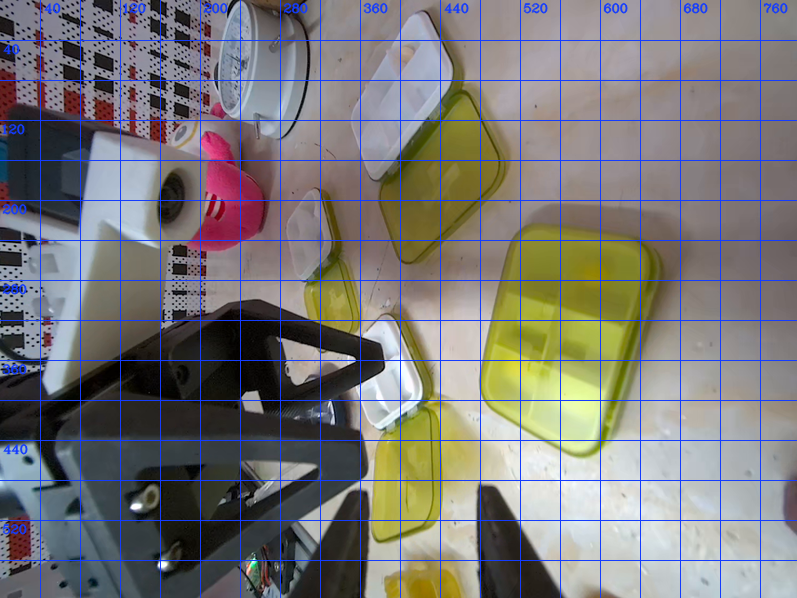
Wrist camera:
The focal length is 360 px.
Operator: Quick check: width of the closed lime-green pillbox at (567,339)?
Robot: Close to 7.0 cm.
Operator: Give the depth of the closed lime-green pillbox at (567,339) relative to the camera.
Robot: 16.8 cm.
